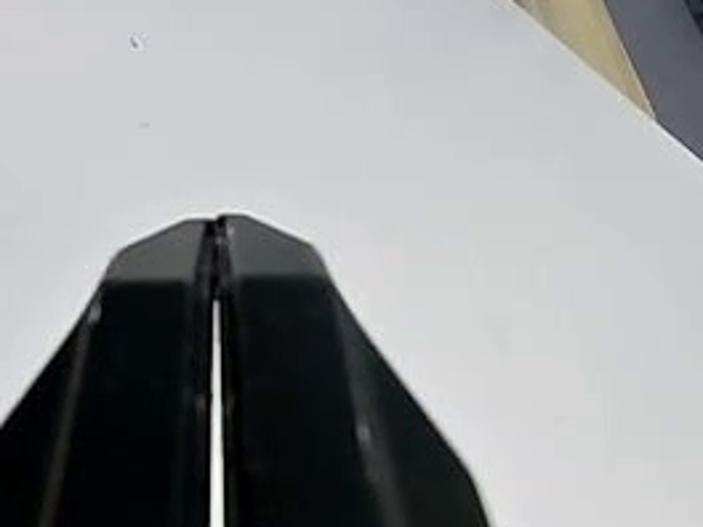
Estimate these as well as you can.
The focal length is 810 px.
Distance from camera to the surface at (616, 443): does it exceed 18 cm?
Yes.
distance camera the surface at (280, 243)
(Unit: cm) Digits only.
8.8
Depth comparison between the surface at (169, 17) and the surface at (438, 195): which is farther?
surface at (438, 195)
